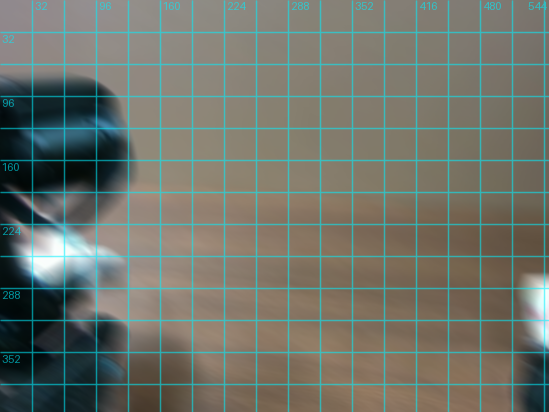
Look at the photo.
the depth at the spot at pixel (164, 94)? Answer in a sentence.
The spot at pixel (164, 94) has a depth from the camera of 648 millimeters.
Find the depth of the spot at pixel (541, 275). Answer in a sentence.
Along the camera's viewing axis, the spot at pixel (541, 275) is 432 millimeters out.
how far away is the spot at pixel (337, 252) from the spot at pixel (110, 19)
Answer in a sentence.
The spot at pixel (110, 19) and the spot at pixel (337, 252) sit about 454 millimeters from each other.
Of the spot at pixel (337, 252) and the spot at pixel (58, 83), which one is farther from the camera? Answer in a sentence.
Of the spot at pixel (58, 83) and the spot at pixel (337, 252), the one with the larger depth is the spot at pixel (337, 252).
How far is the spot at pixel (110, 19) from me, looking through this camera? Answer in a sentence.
The spot at pixel (110, 19) lies at roughly 622 millimeters from the camera.
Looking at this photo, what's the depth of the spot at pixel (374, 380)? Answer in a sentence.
The camera depth at the spot at pixel (374, 380) is 323 millimeters.
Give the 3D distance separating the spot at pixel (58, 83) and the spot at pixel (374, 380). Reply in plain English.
Straight-line distance, the spot at pixel (58, 83) to the spot at pixel (374, 380): 293 millimeters.
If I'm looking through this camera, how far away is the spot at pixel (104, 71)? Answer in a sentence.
By my estimate, the spot at pixel (104, 71) is 659 millimeters from the camera.
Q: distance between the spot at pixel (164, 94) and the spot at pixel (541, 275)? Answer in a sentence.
As the crow flies, the spot at pixel (164, 94) to the spot at pixel (541, 275) is 551 millimeters.
